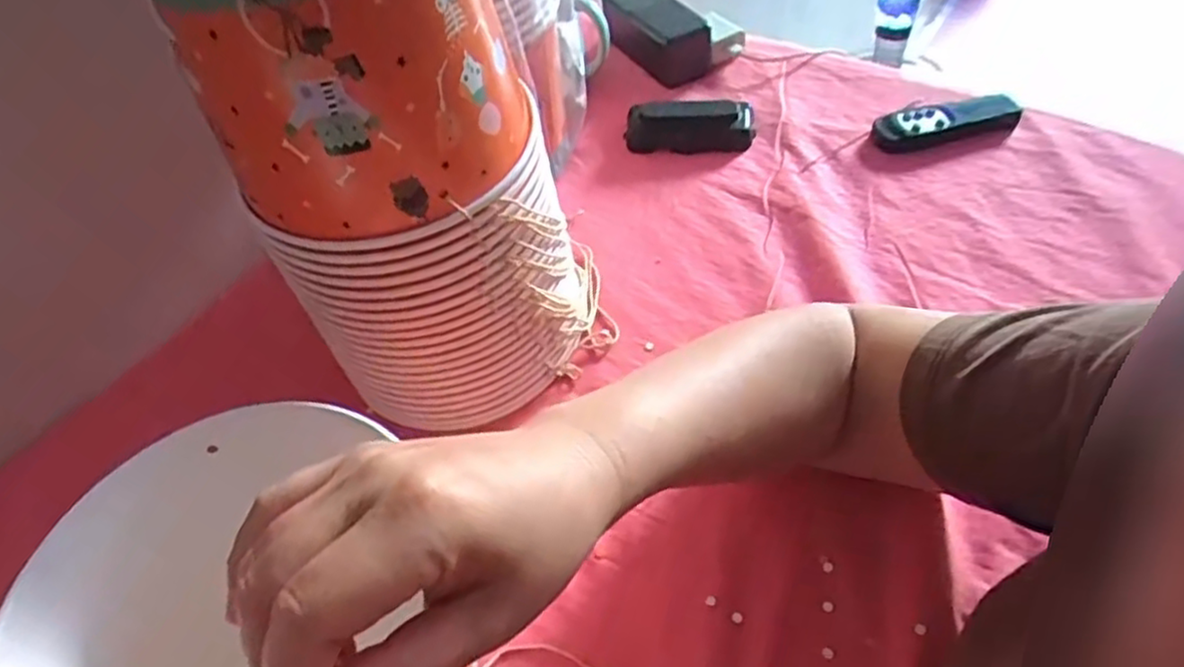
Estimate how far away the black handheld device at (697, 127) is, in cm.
59.6
